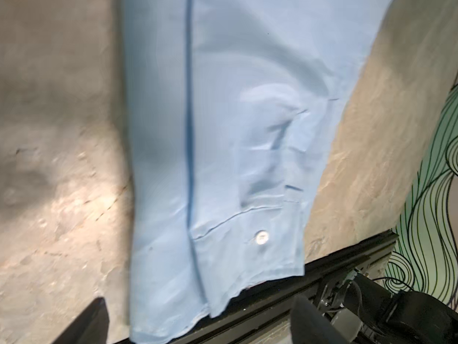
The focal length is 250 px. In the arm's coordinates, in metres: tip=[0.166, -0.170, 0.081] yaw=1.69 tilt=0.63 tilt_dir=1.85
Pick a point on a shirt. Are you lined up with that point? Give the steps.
Shirt: pixel (234, 90)
Where the gripper would land if lowered vertically: (132, 225)
Offset right in the image ≈ 0.061 m
Offset up in the image ≈ 0.068 m
Image right, in the arm's axes = (cos(yaw), sin(yaw)) = (cos(1.69), sin(1.69)) = (-0.119, 0.993)
Image up, in the arm's axes = (-sin(yaw), cos(yaw)) = (-0.993, -0.119)
Move = offset right × image right + offset up × image up = 0.061 × (-0.119, 0.993) + 0.068 × (-0.993, -0.119) = (-0.075, 0.052) m
New position = tip + move = (0.166, -0.170) + (-0.075, 0.052) = (0.091, -0.118) m
Length of the move = √((-0.075)² + 0.052²) = 0.091 m
Lined up (within 0.02 m)? 0.091 ≥ 0.02, so no
